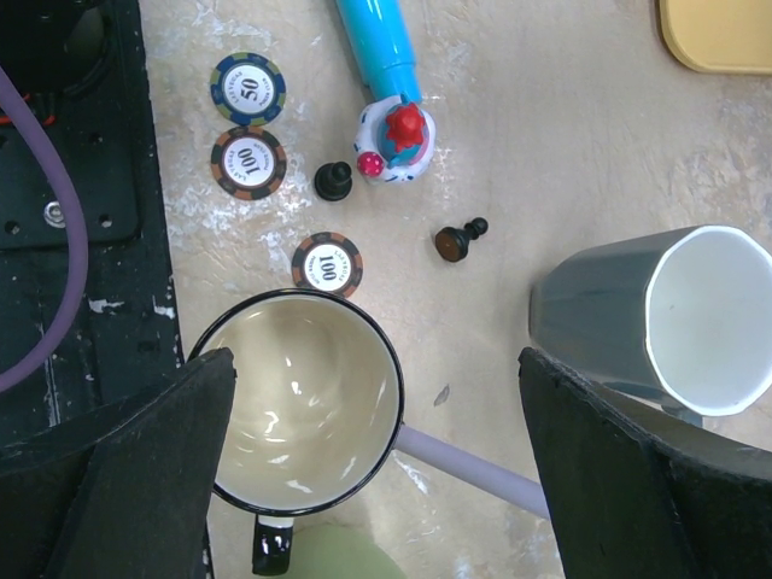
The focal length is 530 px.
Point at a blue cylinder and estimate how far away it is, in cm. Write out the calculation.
Position in the image: (386, 45)
Endpoints: (355, 58), (410, 40)
Span in pixels = √((410 - 355)² + (58 - 40)²) = 58 px
True span ≈ 3.1 cm
Distance = focal length · true span / span in pixels = 530 · 3.1 / 58 = 28.3 cm
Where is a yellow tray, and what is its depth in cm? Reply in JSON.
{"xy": [759, 36], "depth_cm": 37.8}
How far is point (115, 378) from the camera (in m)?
0.26
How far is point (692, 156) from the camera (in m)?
0.36
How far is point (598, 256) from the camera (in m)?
0.27
